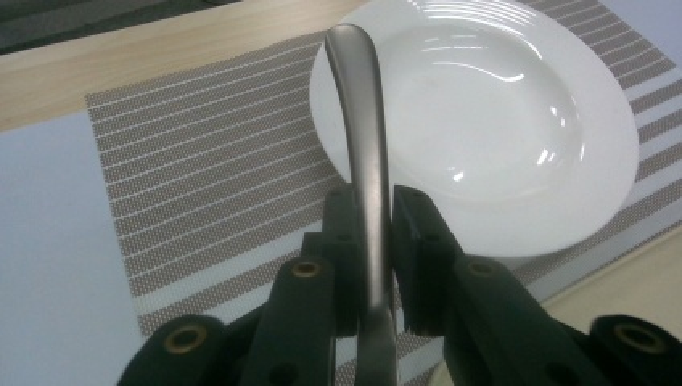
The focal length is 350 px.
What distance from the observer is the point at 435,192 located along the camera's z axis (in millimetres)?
219

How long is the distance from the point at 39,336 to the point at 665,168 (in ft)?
1.335

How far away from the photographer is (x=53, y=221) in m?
0.205

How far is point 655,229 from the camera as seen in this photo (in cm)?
23.0

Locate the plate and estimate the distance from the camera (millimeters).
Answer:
(491,113), 253 millimeters

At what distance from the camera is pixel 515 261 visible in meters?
0.215

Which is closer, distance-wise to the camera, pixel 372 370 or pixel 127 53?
pixel 372 370

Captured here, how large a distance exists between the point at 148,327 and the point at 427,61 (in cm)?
25.3

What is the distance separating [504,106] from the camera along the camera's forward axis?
25.6 centimetres

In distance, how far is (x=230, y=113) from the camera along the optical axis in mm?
244

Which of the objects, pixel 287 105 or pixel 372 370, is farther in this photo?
pixel 287 105

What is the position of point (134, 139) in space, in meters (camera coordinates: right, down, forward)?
(-0.137, -0.036, 0.230)

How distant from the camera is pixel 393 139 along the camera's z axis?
0.784 feet

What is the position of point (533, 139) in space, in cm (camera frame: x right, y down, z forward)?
(13.5, -3.8, 24.4)

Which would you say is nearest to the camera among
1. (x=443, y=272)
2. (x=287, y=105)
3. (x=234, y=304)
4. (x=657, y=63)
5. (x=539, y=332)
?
(x=539, y=332)

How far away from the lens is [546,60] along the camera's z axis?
9.96 inches

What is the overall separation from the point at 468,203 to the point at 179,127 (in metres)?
0.196

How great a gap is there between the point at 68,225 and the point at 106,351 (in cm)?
7.8
